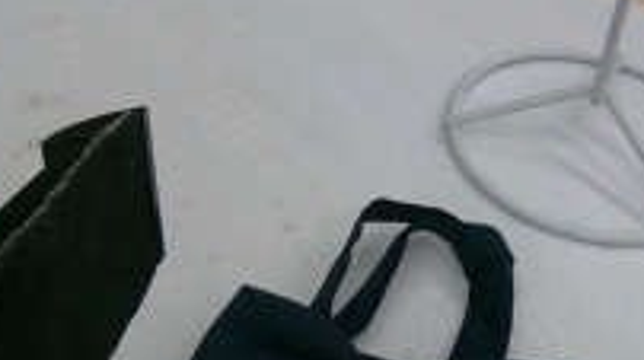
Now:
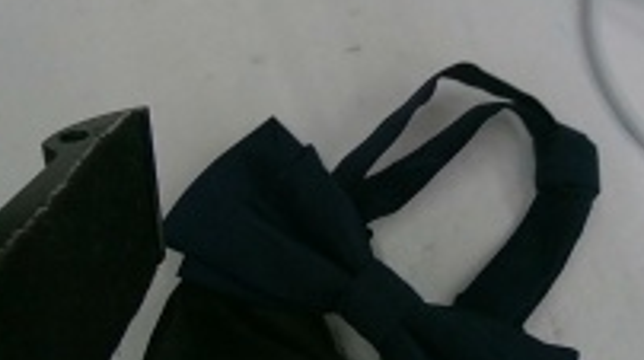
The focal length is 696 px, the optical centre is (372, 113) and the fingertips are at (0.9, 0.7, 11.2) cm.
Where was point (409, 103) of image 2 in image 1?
[345, 250]
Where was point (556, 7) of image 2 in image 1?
[430, 153]
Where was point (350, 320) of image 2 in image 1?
out of view
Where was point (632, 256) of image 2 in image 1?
[560, 305]
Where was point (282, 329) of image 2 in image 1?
out of view
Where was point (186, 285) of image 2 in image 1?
out of view
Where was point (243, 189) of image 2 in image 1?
[240, 342]
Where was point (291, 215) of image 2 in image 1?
[284, 347]
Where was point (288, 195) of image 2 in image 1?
[277, 334]
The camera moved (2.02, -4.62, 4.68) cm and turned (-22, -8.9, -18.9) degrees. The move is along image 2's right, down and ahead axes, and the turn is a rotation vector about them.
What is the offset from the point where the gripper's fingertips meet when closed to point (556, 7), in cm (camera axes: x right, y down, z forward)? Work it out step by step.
Same point in image 1: (430, 153)
Lens distortion: small
Corrected for the turn = (430, 153) rotated by (22, 8.9, 18.9) degrees = (575, -83)
Disparity in y = -83 - 7 = -90 px
Pixels from centre = -83 - 113 = -196 px
Depth = (focal length * move down - pixels from centre * move ahead) / disparity = (696 * (-4.62) - (-196) * 4.68) / (-90) = (-3215.52 - (-917.28)) / (-90) = -2298.24 / (-90) = 25.5 cm
Right of the camera = (x - centre x) * depth / focal length = (556 - 372) * 25.5 / 696 = 6.7 cm
Down from the camera = (y - centre y) * depth / focal length = (7 - 113) * 25.5 / 696 = -3.9 cm
From the fingertips = (right, down, depth) - fingertips = (6.7, -3.9, 25.5) - (0.9, 0.7, 11.2) = (5.8, -4.6, 14.3) cm
Would closing now pinch that exact spot? no
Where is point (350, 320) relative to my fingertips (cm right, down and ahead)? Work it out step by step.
Same point in image 1: out of view, so can't triangulate
Estimated depth ~ 17.4 cm
Right of the camera = (x - centre x) * depth / focal length = (350 - 372) * 17.4 / 696 = -0.5 cm
Down from the camera = (y - centre y) * depth / focal length = (320 - 113) * 17.4 / 696 = 5.2 cm
From the fingertips = (right, down, depth) - fingertips = (-0.5, 5.2, 17.4) - (0.9, 0.7, 11.2) = (-1.4, 4.5, 6.2) cm
Would closing now pinch that exact spot? no
